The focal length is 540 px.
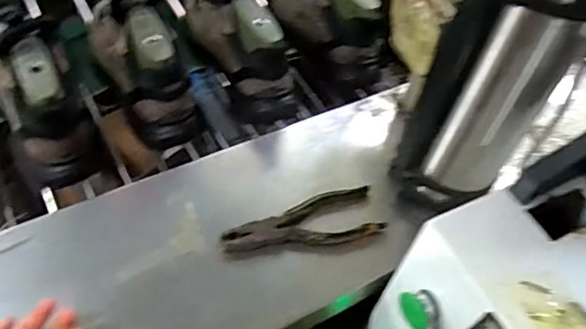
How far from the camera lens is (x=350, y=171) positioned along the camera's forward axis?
0.714 m

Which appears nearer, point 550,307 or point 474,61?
point 550,307

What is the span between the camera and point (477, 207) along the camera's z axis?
51.0 cm

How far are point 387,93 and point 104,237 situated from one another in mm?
447

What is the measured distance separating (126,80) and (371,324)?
0.443 meters

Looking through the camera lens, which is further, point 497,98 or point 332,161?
point 332,161

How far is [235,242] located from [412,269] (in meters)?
0.198

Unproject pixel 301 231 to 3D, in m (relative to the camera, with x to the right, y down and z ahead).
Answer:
(0.010, 0.078, 0.633)

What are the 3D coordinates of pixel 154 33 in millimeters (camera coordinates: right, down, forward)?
(-175, -166, 688)

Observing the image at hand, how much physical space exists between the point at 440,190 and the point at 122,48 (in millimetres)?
448

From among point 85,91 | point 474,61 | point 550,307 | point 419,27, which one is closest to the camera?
point 550,307

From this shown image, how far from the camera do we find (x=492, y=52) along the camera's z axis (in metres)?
0.526

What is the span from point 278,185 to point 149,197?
15.8 centimetres

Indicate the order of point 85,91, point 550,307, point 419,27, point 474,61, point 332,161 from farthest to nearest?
point 85,91, point 332,161, point 419,27, point 474,61, point 550,307

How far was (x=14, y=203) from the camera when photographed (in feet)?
3.979

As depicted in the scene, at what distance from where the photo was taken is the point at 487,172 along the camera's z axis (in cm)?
64.9

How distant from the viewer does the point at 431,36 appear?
60.4 cm

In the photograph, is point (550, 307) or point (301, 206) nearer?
point (550, 307)

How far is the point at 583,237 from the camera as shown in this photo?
0.508 m

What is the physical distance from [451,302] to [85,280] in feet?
1.217

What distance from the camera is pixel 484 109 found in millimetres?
579

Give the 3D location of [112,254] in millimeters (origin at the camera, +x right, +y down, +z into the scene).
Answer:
(-199, 99, 601)

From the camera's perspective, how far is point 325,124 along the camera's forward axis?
0.767m
